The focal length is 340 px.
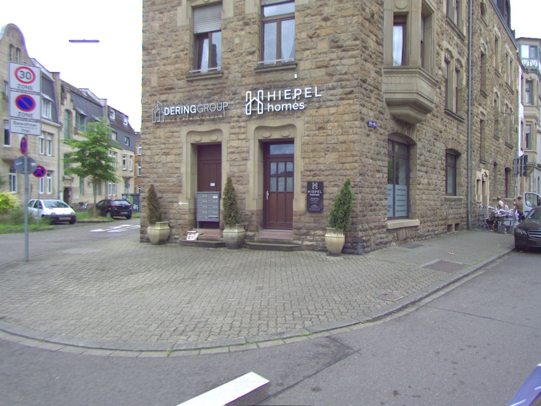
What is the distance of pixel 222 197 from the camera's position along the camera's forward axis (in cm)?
937

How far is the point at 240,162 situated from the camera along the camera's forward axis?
32.2 feet

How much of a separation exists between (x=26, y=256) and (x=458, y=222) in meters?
15.5

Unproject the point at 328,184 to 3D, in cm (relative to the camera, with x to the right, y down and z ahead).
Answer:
(156, -46, 893)

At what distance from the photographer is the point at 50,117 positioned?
33957mm

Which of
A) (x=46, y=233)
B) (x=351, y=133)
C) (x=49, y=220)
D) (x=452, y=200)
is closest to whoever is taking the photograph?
(x=351, y=133)

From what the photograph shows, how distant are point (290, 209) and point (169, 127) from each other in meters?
4.55

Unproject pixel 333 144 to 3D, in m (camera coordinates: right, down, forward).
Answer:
(1.67, -1.49, 8.88)

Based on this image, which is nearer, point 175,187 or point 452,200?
point 175,187

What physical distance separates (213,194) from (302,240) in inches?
123

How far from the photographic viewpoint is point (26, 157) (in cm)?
2975

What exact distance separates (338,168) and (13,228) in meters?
15.2

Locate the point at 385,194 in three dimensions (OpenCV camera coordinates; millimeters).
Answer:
(3379, -255, 9740)

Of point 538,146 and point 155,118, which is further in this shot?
point 538,146

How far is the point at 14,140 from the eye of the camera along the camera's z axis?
28.4 metres

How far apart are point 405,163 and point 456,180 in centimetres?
513

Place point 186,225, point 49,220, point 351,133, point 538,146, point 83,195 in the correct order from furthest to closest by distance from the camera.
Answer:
point 83,195 > point 538,146 > point 49,220 > point 186,225 > point 351,133

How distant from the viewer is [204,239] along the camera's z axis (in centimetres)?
1022

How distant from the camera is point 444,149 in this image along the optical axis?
13179mm

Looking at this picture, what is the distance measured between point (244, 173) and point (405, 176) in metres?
5.84

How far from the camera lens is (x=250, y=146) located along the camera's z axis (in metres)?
9.68

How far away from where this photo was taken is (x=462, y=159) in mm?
15019
